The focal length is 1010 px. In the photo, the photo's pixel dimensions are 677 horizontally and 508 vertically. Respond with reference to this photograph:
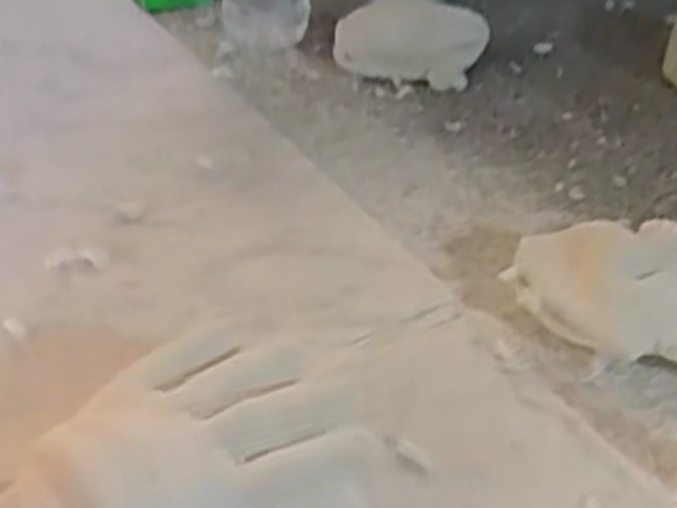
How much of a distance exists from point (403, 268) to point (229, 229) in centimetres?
10.1

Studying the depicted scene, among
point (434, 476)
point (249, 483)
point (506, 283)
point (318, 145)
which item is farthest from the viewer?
point (318, 145)

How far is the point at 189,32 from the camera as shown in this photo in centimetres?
75.7

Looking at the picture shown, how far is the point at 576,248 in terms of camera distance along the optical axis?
0.516m

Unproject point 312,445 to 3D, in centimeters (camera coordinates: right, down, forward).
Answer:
(-1.0, 7.4, 39.0)

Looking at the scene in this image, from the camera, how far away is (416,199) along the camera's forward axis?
59.2cm

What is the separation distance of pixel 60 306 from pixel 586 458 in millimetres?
267

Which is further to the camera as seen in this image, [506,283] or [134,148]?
[134,148]

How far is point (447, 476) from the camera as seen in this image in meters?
0.433

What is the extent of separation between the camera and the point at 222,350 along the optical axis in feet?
1.364

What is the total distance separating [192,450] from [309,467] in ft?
0.149

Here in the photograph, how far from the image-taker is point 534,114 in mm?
662

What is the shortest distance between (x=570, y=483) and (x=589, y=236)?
0.466ft

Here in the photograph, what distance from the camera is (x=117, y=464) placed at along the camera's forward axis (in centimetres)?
37.1

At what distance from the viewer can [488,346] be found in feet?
1.628

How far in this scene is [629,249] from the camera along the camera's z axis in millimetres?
515

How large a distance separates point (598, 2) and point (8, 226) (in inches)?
18.65

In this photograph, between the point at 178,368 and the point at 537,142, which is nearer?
the point at 178,368

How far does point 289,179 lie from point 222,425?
24.2cm

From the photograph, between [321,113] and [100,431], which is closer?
[100,431]

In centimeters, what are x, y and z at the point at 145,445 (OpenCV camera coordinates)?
(-7.3, 7.3, 37.8)

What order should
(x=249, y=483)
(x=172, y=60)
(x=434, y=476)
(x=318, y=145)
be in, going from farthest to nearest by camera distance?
(x=172, y=60) → (x=318, y=145) → (x=434, y=476) → (x=249, y=483)

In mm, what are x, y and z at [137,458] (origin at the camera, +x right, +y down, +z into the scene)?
(-76, 77, 373)
